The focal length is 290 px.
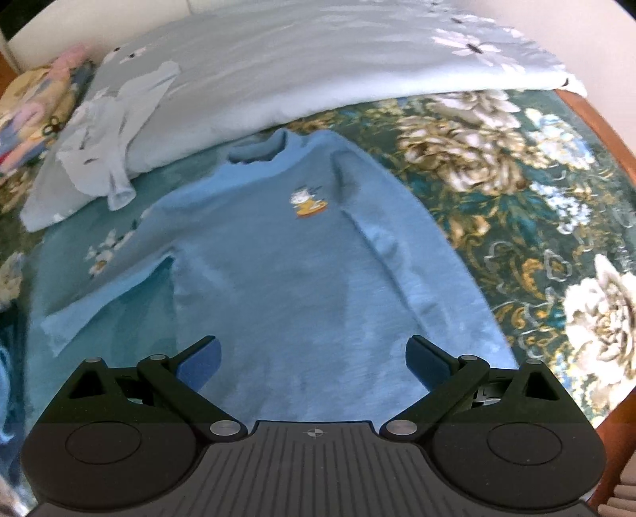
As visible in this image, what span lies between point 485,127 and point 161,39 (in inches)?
46.31

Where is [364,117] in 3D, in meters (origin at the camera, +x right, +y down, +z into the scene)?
(0.090, -0.278, 0.478)

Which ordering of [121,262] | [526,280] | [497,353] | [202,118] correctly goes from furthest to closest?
[202,118] → [121,262] → [526,280] → [497,353]

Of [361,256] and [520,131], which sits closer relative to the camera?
[361,256]

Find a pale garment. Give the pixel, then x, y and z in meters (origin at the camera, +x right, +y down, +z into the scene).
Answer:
(115, 151), at (-0.375, -0.230, 0.436)

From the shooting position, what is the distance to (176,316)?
14.02 inches

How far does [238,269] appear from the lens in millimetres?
375

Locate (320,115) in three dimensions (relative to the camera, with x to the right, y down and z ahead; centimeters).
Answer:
(1.0, -28.6, 49.0)

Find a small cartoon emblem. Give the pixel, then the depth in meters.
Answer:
[308,201], 0.404 meters

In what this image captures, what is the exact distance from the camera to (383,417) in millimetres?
282

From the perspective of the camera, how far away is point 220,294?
0.363 meters

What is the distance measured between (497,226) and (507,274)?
7.4 centimetres

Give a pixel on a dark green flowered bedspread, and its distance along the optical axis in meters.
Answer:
[516, 207], 0.372 meters

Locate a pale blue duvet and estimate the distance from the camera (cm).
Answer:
(318, 59), 51.5 cm

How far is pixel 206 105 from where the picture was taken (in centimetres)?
48.5

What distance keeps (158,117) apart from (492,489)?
68.3cm

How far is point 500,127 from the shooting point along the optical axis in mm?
449

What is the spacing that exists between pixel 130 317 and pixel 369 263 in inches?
13.64

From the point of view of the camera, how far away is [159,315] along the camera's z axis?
0.369 m

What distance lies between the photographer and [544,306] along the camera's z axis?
0.308m

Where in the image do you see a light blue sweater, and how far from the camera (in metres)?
(278,278), 0.363 metres

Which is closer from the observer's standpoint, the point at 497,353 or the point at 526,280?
the point at 497,353
